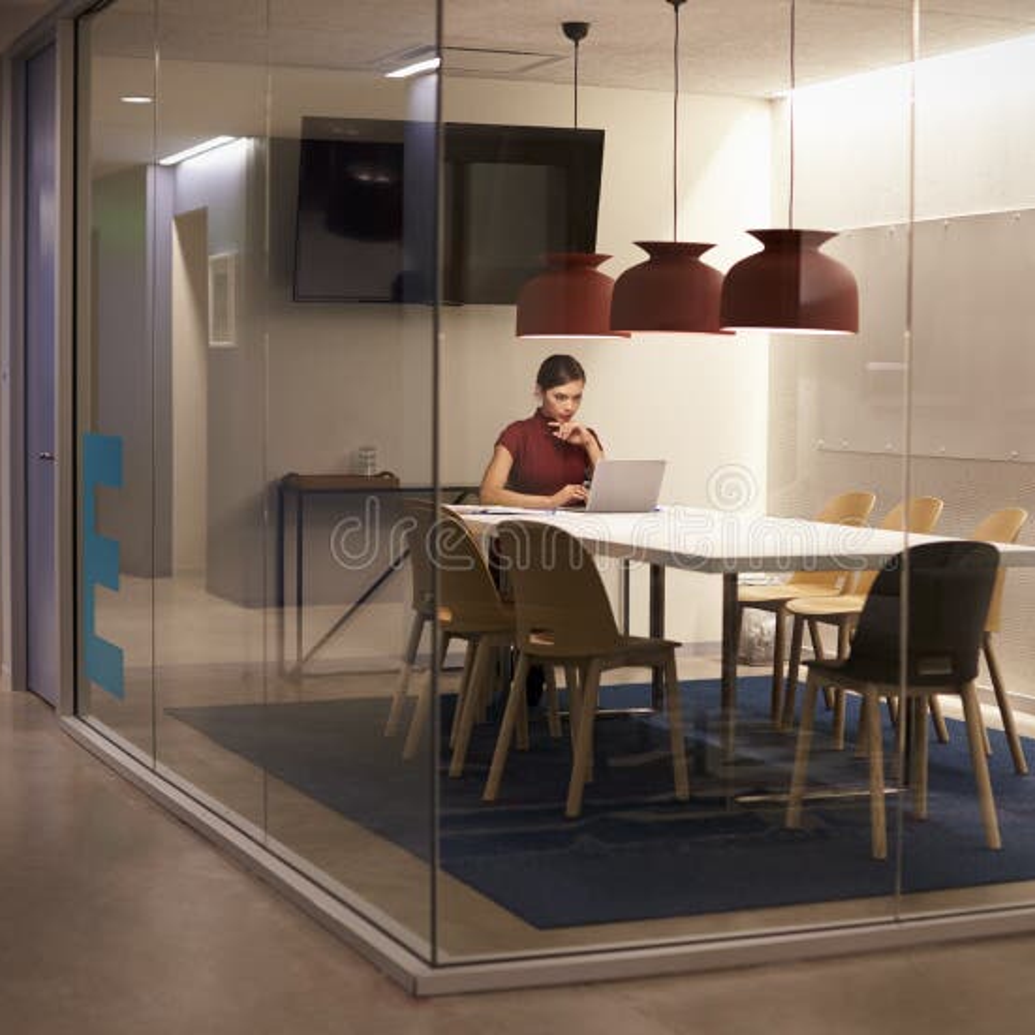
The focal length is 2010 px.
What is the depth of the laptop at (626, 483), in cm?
451.2
